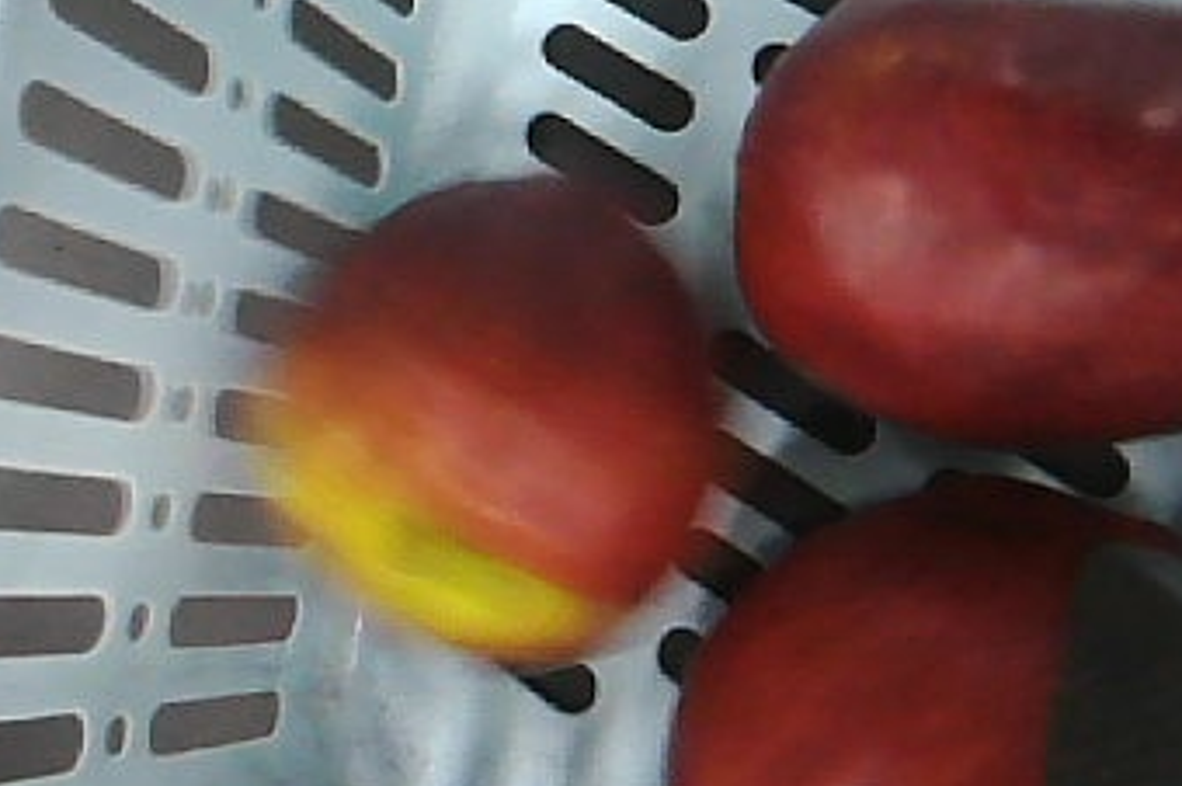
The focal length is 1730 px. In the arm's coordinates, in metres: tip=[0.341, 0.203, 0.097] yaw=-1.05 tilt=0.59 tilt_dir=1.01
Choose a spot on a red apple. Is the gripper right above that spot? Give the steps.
Red apple: pixel (863, 728)
Going straight down, the gripper lands at: (738, 585)
Error right in the picture ≈ 0.023 m
Error up in the picture ≈ -0.017 m
Picture right, in the arm's axes = (cos(yaw), sin(yaw)) = (cos(-1.05), sin(-1.05)) = (0.498, -0.867)
Picture up, in the arm's axes = (-sin(yaw), cos(yaw)) = (0.867, 0.498)
Move = error right * picture right + error up * picture up = 0.023 * (0.498, -0.867) + (-0.017) * (0.867, 0.498) = (-0.003, -0.028) m
Target = tip + move = (0.341, 0.203) + (-0.003, -0.028) = (0.338, 0.175) m
Length of the move = sqrt((-0.003)^2 + (-0.028)^2) = 0.028 m
Lined up (within 0.02 m)? 0.028 >= 0.02, so no
